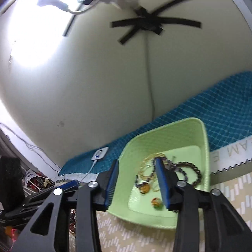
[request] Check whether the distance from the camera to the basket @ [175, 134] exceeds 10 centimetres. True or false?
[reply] true
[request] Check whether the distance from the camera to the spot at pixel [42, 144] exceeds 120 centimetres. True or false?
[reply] false
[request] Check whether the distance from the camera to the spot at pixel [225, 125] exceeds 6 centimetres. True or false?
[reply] true
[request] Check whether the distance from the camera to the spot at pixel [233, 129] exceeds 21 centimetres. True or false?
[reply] false
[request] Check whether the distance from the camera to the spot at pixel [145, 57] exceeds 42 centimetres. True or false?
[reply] false
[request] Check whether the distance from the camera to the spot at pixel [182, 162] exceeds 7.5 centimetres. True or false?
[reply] true
